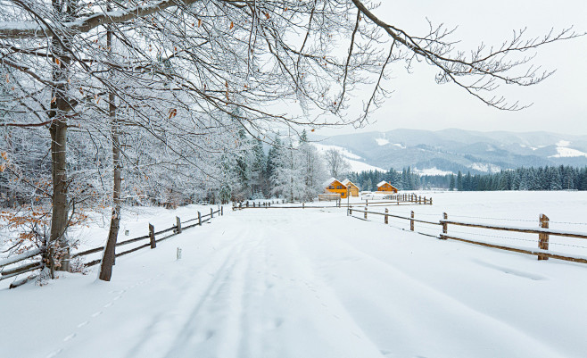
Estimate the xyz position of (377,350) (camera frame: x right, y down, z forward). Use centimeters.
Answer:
(115, 234, 333)

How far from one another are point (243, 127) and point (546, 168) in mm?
107717

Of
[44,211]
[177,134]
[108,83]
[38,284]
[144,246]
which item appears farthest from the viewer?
[144,246]

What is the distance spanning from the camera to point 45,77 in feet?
9.30

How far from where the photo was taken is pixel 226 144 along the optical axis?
4891mm

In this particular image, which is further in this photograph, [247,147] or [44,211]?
[44,211]

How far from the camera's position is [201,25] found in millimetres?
3291

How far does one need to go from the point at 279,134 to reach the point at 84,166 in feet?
20.7

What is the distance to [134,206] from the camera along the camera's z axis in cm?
849

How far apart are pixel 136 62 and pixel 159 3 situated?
0.81 metres

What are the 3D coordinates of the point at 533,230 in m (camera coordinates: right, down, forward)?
(6.31, 1.36, 6.39)

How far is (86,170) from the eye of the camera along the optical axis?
4.91m

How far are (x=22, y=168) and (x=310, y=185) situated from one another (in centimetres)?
4122

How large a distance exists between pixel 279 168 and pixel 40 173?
116 feet

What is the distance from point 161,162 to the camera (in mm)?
4703

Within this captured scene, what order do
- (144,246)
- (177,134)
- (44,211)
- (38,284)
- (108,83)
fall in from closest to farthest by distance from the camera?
(108,83) < (177,134) < (38,284) < (44,211) < (144,246)

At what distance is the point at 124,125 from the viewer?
13.0 ft

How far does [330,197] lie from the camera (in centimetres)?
4344

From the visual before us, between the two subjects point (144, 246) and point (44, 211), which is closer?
point (44, 211)

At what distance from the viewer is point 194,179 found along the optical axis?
6387 mm

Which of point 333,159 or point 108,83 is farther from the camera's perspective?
point 333,159

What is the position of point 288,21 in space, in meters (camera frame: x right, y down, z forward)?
(-0.07, -2.38, 3.70)

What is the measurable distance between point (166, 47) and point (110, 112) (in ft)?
4.31
